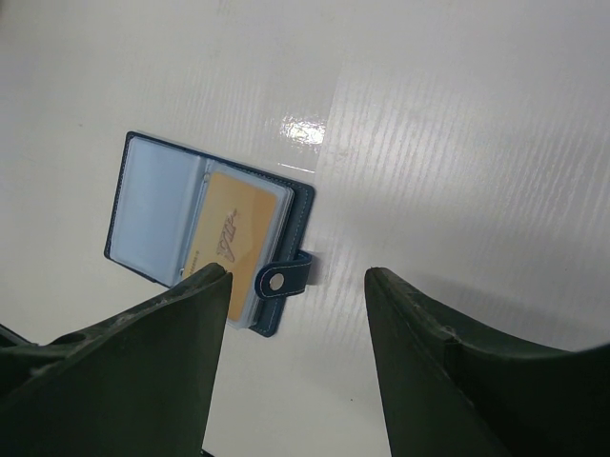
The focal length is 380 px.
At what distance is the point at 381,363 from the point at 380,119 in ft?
0.47

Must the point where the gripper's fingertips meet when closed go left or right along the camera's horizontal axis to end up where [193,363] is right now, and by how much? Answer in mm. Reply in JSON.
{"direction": "left", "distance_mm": 27}

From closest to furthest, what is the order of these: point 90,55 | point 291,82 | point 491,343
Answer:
point 491,343 → point 291,82 → point 90,55

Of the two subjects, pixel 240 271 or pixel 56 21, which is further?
pixel 56 21

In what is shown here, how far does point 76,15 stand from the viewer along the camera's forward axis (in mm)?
307

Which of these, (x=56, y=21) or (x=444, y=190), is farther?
(x=56, y=21)

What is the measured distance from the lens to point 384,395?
0.380 feet

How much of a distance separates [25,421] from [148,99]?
276mm

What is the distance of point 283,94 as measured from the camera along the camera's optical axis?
23.7cm

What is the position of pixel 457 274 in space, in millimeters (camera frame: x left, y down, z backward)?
(-84, 26, -201)

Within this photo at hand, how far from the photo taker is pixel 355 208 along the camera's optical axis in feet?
0.73

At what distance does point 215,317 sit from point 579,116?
189 mm

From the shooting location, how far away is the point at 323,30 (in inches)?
8.86

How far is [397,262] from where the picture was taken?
213 mm

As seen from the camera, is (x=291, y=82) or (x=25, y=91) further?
(x=25, y=91)

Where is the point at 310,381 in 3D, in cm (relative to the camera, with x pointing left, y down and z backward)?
(-0.5, 9.9, -23.7)

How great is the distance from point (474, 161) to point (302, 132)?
10.1cm

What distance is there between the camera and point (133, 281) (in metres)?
0.29

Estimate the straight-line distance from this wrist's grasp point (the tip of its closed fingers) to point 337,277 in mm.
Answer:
83

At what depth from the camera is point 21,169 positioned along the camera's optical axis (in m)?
0.34

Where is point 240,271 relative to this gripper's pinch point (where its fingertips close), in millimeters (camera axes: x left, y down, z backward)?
(36, 10, -86)

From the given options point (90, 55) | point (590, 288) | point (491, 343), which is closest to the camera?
point (491, 343)

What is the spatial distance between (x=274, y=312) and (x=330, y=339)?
3.9 cm

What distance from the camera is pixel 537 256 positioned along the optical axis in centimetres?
18.6

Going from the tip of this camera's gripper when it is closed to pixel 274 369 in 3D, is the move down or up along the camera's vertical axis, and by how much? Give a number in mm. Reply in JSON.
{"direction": "down", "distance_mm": 77}

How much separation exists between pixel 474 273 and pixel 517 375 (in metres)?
0.17

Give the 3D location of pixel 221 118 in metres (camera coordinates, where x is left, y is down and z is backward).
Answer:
(0.055, -0.073, -0.255)
